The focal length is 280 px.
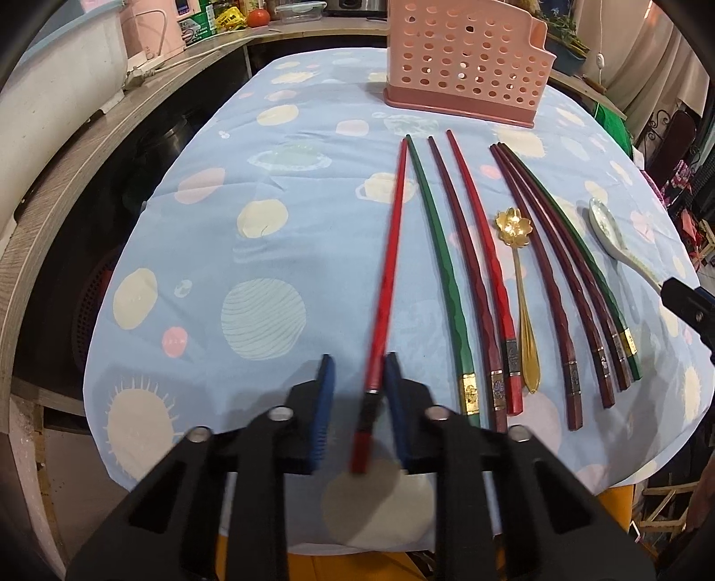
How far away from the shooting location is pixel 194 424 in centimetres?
11.1

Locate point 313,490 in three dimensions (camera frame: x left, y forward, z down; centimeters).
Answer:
(2.1, 10.0, 9.2)

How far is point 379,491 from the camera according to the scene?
100 mm

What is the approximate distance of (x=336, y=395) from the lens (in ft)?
0.40

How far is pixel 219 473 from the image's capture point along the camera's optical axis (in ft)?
0.19

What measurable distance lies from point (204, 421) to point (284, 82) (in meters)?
0.41

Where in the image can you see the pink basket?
(464,62)

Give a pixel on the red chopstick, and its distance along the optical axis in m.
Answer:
[390, 264], 0.153 m

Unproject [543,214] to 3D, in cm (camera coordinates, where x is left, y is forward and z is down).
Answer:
(-14.2, 17.0, -5.8)

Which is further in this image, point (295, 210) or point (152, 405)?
point (295, 210)

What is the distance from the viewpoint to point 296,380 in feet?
0.41

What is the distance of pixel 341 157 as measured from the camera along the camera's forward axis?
7.84 inches

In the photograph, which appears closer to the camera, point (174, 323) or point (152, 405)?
point (152, 405)

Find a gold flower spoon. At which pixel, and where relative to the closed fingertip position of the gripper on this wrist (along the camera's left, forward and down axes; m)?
[514,228], offset (-0.105, 0.030, -0.076)

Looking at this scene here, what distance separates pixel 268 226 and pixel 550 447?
0.21 meters

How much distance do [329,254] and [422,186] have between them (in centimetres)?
8.6

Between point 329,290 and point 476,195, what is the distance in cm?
12.4

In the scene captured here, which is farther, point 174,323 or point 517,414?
point 174,323

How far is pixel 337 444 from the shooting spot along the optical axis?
0.11 meters

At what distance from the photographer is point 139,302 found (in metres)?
0.14

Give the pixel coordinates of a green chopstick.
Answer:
(440, 250)

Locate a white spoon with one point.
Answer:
(616,236)
